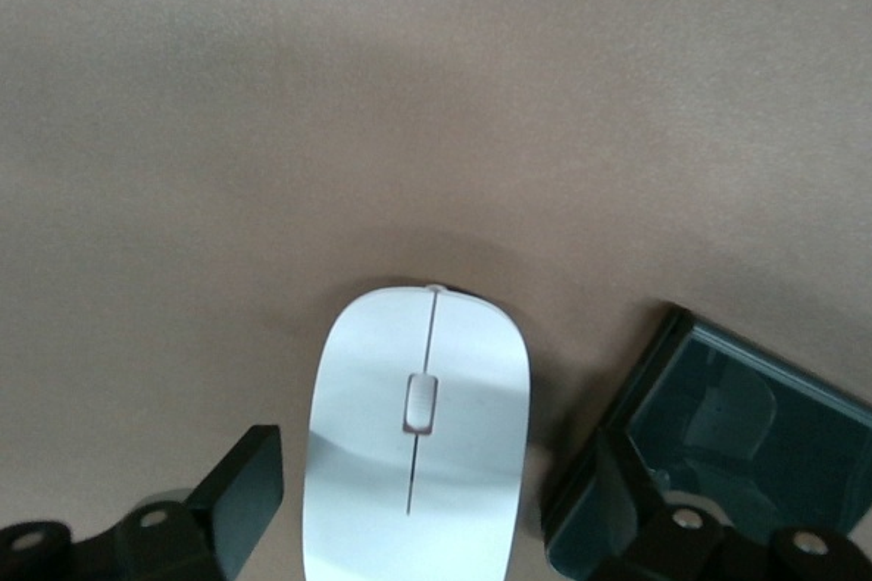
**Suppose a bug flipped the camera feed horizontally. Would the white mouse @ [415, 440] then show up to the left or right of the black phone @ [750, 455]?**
Right

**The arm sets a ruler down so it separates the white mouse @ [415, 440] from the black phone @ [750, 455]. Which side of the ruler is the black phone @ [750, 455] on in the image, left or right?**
Right

